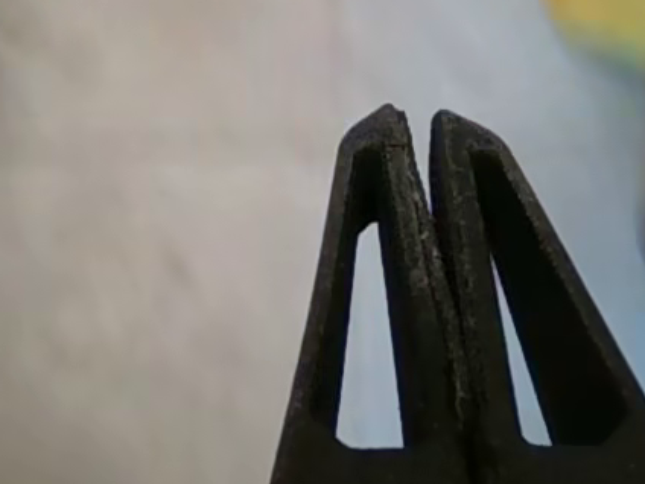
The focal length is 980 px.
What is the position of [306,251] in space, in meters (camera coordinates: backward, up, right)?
(-0.679, -0.006, -0.010)

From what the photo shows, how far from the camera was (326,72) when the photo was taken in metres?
0.69

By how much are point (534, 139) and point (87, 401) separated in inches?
14.02

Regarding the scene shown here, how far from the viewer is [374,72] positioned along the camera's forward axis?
0.70m

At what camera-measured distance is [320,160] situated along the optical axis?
692mm

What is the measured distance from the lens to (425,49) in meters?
0.70

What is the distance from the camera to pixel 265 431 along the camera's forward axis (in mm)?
656

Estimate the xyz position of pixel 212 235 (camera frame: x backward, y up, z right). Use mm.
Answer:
(-671, 6, -74)

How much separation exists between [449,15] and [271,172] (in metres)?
0.17

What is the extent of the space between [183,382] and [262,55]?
9.15 inches

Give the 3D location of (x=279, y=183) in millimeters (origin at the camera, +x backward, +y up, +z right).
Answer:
(-680, 41, -29)

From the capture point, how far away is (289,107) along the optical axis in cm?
68.8

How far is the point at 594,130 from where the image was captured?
0.70 m

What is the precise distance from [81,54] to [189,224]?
0.465 ft

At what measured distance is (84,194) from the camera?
66.8 cm

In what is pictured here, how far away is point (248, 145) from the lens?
2.239 ft
